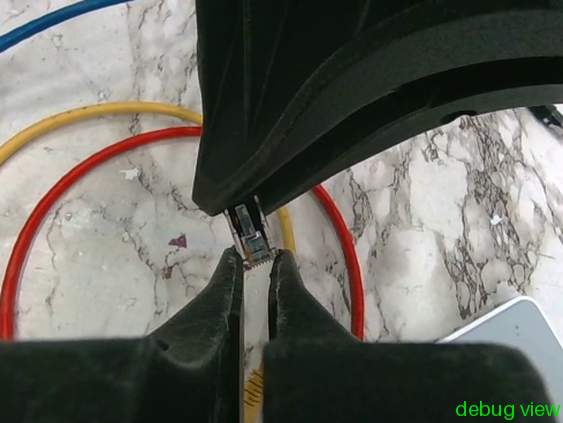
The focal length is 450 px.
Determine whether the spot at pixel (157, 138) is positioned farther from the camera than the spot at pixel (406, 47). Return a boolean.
True
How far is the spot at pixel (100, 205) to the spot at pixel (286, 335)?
Roughly 17.9 centimetres
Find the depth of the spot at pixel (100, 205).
Roughly 23.1 centimetres
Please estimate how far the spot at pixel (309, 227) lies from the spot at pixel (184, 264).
Roughly 7.1 centimetres
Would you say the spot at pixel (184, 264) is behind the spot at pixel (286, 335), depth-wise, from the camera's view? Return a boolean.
True
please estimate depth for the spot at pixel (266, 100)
Roughly 11.4 centimetres
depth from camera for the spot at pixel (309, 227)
Roughly 25.4 centimetres
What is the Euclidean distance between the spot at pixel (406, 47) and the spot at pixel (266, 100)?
Roughly 4.6 centimetres
